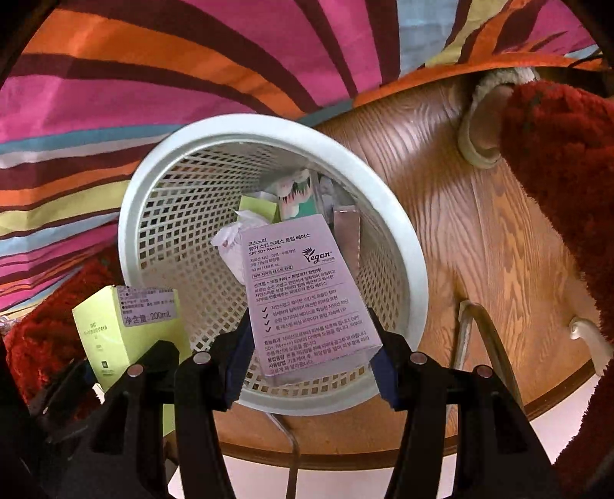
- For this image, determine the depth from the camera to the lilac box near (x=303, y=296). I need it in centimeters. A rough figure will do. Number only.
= 10
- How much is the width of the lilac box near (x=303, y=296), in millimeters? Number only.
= 48
